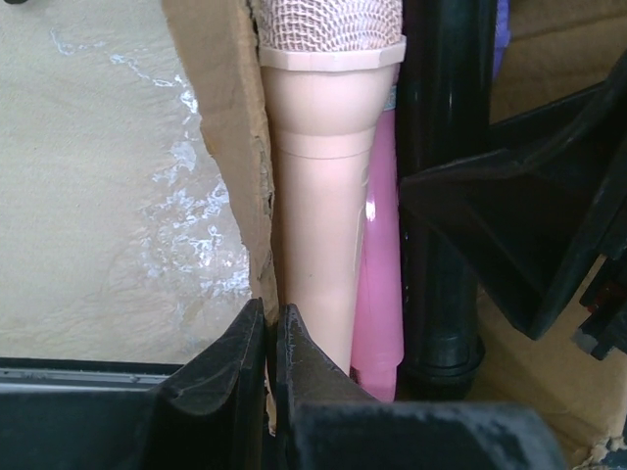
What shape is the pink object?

It is long and roughly cylindrical.

Find the distance between the surface at x=104, y=71 and the peach microphone @ x=327, y=196. Measure in inches. No need to be exact. Return JSON.

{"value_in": 8}

How far into the scene is the peach microphone @ x=327, y=196, counting from the camera (inches)? No need to be exact. Return JSON.

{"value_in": 6}

I'd like the distance from the camera to the surface at x=546, y=115. Measure in inches. No need to be exact. Return JSON.

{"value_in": 6}

Estimate depth: the surface at x=104, y=71. Measure in inches. No need to be exact. Return JSON.

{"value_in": 10}

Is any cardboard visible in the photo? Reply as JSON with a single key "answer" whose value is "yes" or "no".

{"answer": "yes"}

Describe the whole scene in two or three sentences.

A torn cardboard box holds a pale peach toy-like microphone, a pink cylindrical item and a black tube, with other black items nearby. To the left of the cardboard edge is a pale surface with shiny, whitish patches. Dark gripper fingers reach in from the bottom of the view, closing around the cardboard edge.

